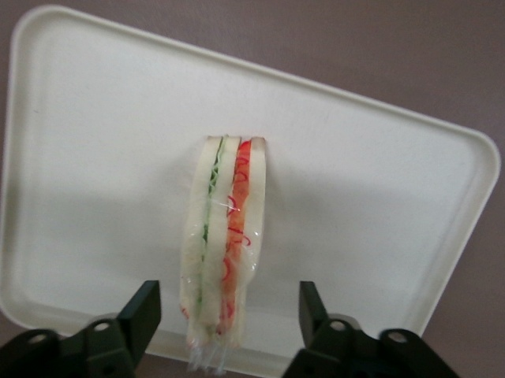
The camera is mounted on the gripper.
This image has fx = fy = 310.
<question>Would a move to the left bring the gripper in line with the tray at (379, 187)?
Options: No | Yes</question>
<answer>No</answer>
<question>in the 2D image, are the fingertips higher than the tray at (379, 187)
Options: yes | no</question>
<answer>no</answer>
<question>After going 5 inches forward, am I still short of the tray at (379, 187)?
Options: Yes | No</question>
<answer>No</answer>
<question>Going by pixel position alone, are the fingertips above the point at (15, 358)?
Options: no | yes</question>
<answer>yes</answer>
